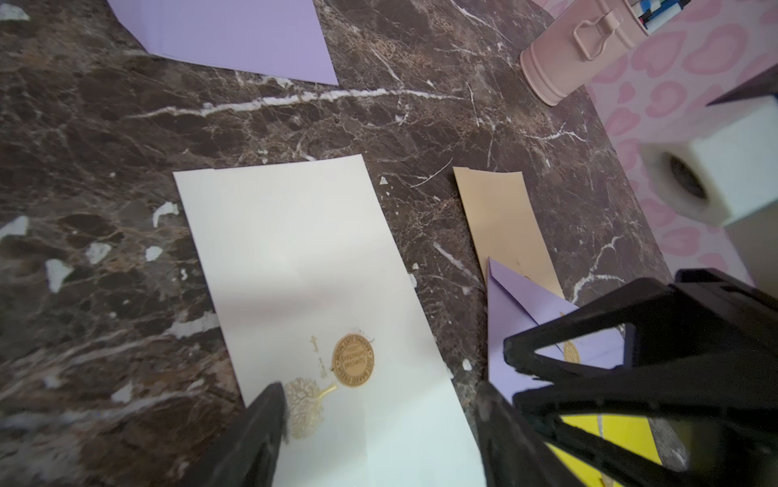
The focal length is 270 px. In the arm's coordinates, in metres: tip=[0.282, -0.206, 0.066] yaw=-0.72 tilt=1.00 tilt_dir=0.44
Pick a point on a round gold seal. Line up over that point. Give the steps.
Round gold seal: at (352, 356)
Spot straight below the gripper: (324, 388)
Error right in the image ≈ 0.014 m
Error up in the image ≈ 0.014 m
Image right, in the arm's axes = (cos(yaw), sin(yaw)) = (cos(-0.72), sin(-0.72)) = (0.752, -0.659)
Image up, in the arm's axes = (-sin(yaw), cos(yaw)) = (0.659, 0.752)
Move = error right × image right + error up × image up = 0.014 × (0.752, -0.659) + 0.014 × (0.659, 0.752) = (0.020, 0.001) m
Target = tip + move = (0.282, -0.206) + (0.020, 0.001) = (0.302, -0.205) m
Length of the move = √(0.020² + 0.001²) = 0.02002 m
Lined up before moving (within 0.02 m)? 0.02002 ≥ 0.02, so no
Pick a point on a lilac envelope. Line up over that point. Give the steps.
Lilac envelope: at (522, 305)
Spot straight below the gripper: (324, 388)
Error right in the image ≈ 0.163 m
Error up in the image ≈ 0.052 m
Image right, in the arm's axes = (cos(yaw), sin(yaw)) = (cos(-0.72), sin(-0.72)) = (0.752, -0.659)
Image up, in the arm's axes = (-sin(yaw), cos(yaw)) = (0.659, 0.752)
Move = error right × image right + error up × image up = 0.163 × (0.752, -0.659) + 0.052 × (0.659, 0.752) = (0.157, -0.068) m
Target = tip + move = (0.282, -0.206) + (0.157, -0.068) = (0.439, -0.274) m
Length of the move = √(0.157² + (-0.068)²) = 0.171 m
Lined up before moving (within 0.02 m)? 0.171 ≥ 0.02, so no
